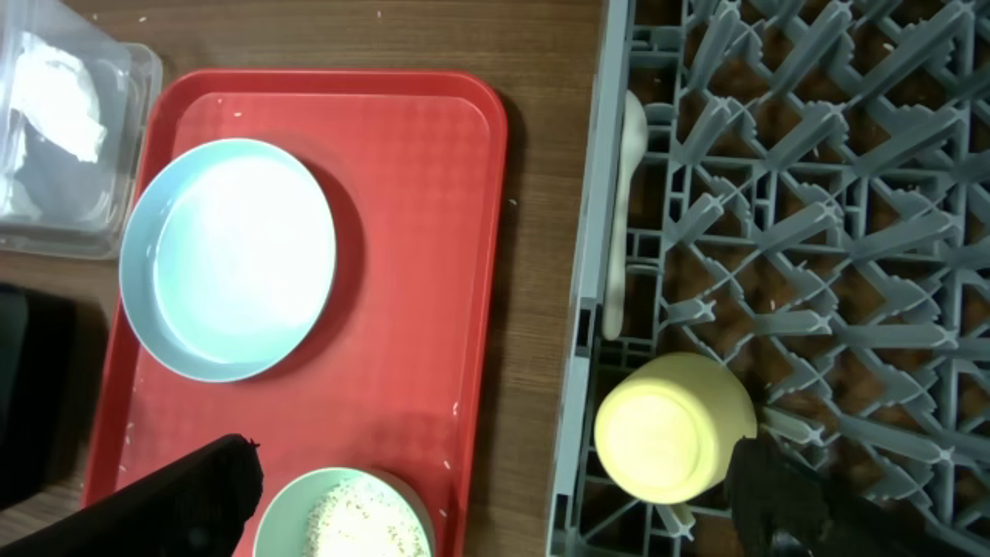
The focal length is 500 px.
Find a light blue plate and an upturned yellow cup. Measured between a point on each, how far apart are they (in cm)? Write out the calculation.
Light blue plate: at (229, 256), depth ≈ 39.2 cm
Upturned yellow cup: at (673, 430), depth ≈ 22.7 cm
Offset in the image plane ≈ 30.0 cm
Depth offset = 39.2 - 22.7 = 16.5 cm
Total distance = √(offset in the image plane² + depth offset²) = √(30.0² + 16.5²) = 34.2 cm
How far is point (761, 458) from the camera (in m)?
0.08
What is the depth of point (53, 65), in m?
0.42
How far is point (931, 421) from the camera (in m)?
0.28
